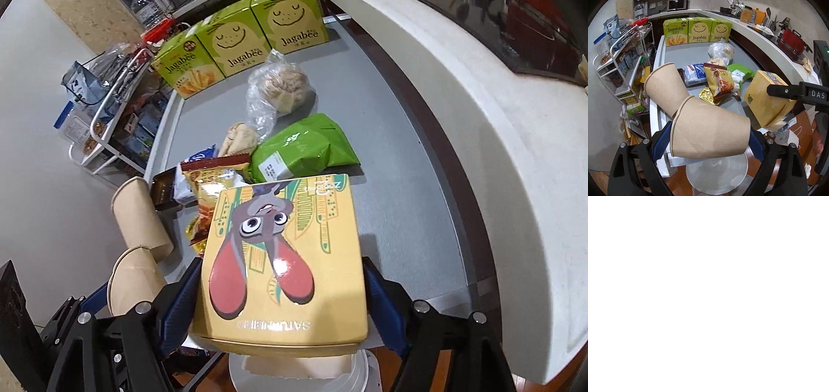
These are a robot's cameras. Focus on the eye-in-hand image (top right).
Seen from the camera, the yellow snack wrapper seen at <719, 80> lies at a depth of 19.0cm.
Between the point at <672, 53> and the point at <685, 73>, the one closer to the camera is the point at <685, 73>.
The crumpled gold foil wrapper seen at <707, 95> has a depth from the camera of 20.3cm.
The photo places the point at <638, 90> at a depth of 64.9cm.
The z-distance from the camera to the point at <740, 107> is 21.4cm.
